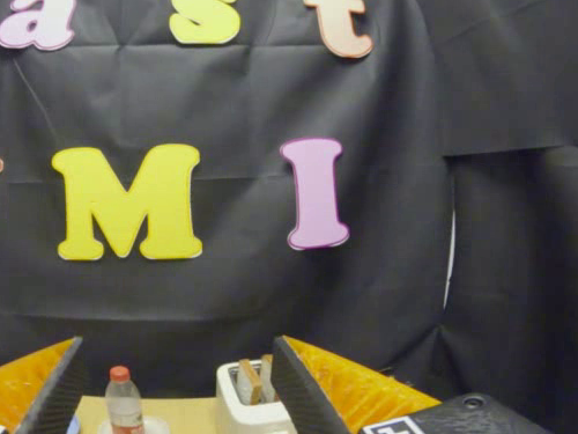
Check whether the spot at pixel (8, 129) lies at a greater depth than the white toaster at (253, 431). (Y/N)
Y.
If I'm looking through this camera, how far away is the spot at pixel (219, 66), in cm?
83.2cm.
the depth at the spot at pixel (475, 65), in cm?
81.9cm.
